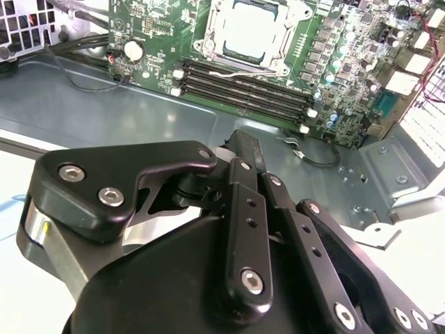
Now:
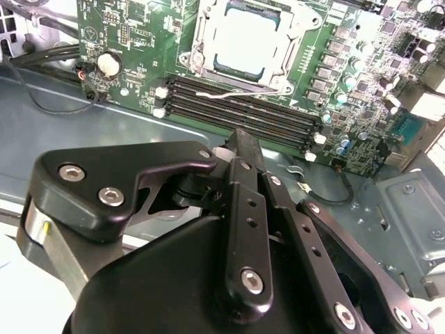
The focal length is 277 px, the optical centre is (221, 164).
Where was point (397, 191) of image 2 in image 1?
[374, 152]
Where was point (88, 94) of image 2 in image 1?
[115, 77]
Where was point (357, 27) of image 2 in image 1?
[341, 18]
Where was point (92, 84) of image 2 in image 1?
[118, 68]
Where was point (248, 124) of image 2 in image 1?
[251, 102]
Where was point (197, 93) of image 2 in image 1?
[208, 74]
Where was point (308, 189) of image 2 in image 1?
[302, 155]
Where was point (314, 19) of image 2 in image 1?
[306, 11]
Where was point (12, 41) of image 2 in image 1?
[52, 31]
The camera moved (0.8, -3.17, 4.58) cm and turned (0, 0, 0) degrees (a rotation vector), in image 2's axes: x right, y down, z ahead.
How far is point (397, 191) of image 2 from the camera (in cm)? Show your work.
In image 1: (374, 152)
Lens distortion: small
Corrected for the turn = (374, 152) rotated by (0, 0, 0) degrees = (374, 152)
Disparity in y = 152 − 191 = -39 px
Pixels from centre = 152 − 164 = -12 px
Depth = (focal length × move down − pixels from centre × move ahead) ÷ disparity = (277 × (-3.17) − (-12) × 4.58) ÷ (-39) = (-878.09 − (-54.96)) ÷ (-39) = -823.13 ÷ (-39) = 21.1 cm
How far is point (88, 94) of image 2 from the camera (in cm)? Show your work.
In image 1: (115, 77)
Lens distortion: small
Corrected for the turn = (115, 77) rotated by (0, 0, 0) degrees = (115, 77)
Disparity in x = 115 − 88 = 27 px
Pixels from centre = 115 − 221 = -106 px
Depth = (focal length × move right − pixels from centre × move ahead) ÷ disparity = (277 × 0.8 − (-106) × 4.58) ÷ 27 = (221.6 − (-485.48)) ÷ 27 = 707.08 ÷ 27 = 26.2 cm
